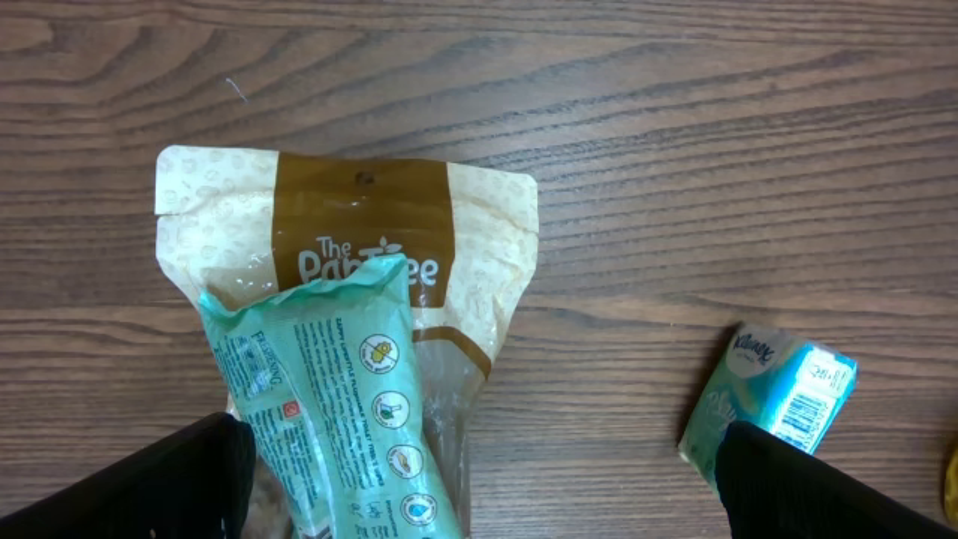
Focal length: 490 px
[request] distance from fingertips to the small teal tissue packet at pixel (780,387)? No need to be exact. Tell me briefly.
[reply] About 16 cm.
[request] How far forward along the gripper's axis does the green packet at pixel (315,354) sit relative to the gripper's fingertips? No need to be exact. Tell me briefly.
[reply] Still 6 cm.
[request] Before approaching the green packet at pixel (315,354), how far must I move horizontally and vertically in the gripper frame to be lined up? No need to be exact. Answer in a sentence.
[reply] It's 5 cm to the left and 2 cm down.
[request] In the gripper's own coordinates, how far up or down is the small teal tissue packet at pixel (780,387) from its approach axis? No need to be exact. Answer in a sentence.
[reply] Move 6 cm down.
